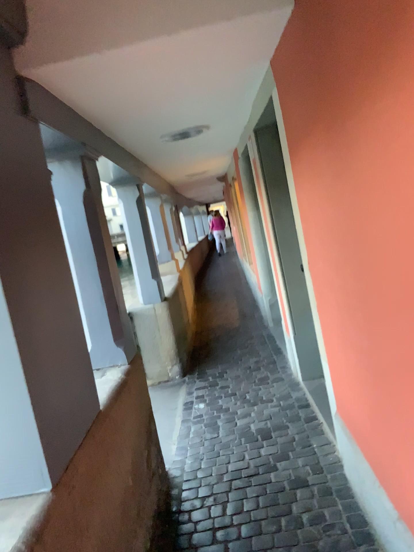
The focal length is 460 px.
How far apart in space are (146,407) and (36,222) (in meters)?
1.47

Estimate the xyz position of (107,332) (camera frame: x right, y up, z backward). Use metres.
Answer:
(-0.52, -0.33, -2.44)

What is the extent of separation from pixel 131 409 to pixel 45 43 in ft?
5.42

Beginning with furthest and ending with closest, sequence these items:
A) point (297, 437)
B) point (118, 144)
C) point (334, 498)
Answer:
point (118, 144) > point (297, 437) > point (334, 498)

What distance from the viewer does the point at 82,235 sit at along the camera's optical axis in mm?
2387

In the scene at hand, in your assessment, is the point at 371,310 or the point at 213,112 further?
the point at 213,112

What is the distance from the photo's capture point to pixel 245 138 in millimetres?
3912

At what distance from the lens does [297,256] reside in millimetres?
3379

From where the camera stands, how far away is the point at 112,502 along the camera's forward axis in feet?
5.68

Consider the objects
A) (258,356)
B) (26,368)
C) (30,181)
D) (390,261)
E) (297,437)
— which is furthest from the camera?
(258,356)

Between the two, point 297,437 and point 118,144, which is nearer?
point 297,437

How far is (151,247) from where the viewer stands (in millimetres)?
4316

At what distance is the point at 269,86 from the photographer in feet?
7.62

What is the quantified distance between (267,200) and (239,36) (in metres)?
1.92

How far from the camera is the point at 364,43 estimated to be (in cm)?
101

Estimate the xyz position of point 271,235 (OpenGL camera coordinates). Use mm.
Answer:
(509, 271, -3574)

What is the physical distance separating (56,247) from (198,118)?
1.62m

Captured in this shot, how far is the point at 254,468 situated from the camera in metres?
2.55

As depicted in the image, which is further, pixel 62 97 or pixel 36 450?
pixel 62 97

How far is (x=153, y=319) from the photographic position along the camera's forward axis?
4.27 meters

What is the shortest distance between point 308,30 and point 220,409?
2.72 m

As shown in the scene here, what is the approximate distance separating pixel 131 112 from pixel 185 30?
898mm

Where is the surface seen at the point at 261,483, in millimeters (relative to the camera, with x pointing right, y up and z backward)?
(285, -1106, -2395)
